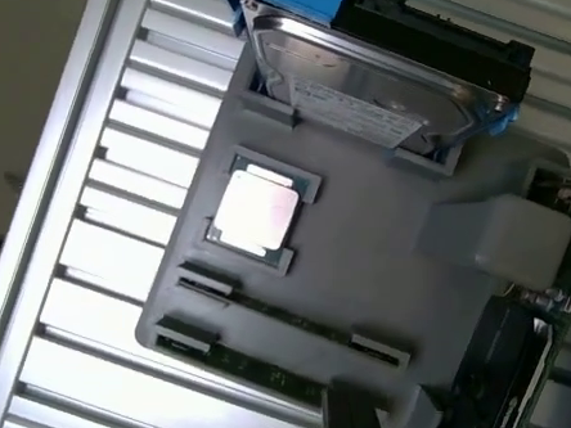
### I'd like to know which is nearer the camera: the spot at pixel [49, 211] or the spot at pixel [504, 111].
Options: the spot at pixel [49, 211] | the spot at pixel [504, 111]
the spot at pixel [504, 111]

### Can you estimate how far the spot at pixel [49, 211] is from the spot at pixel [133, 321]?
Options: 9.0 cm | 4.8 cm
9.0 cm

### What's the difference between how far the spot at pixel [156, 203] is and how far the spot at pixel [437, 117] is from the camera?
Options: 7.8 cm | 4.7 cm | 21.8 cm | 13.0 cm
13.0 cm

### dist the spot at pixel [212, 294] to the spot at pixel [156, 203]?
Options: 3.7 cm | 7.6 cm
7.6 cm

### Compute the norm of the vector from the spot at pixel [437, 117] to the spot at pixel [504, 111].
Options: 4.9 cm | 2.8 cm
2.8 cm

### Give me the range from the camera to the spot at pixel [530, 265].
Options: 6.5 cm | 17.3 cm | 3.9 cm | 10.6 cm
17.3 cm

